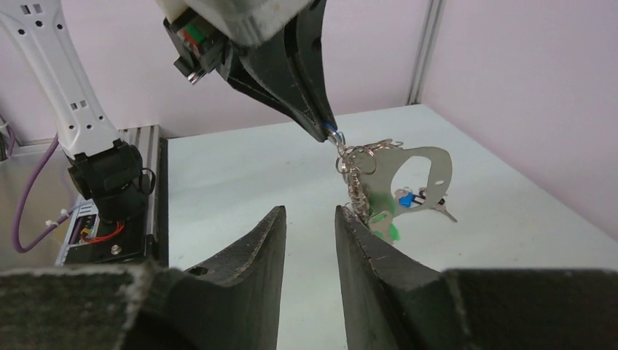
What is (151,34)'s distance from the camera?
2.140ft

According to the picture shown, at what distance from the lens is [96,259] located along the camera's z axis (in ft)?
1.47

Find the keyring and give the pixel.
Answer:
[436, 164]

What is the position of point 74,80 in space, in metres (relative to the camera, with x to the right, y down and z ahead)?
(-0.285, -0.115, 0.373)

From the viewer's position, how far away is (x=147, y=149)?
2.244 ft

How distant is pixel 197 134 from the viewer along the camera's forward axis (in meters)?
0.82

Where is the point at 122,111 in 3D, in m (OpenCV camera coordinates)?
(-0.442, -0.152, 0.726)

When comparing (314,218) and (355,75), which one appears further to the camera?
(355,75)

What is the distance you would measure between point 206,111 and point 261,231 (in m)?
0.75

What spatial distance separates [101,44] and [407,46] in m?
0.74

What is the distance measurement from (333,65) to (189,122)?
0.40m

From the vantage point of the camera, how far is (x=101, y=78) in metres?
0.67

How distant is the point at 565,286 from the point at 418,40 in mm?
957

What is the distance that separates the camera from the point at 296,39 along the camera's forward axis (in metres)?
0.14

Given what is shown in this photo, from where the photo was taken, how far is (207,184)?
0.61 metres

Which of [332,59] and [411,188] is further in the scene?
[332,59]

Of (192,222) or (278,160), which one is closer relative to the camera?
(192,222)

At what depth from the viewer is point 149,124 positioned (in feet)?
2.51
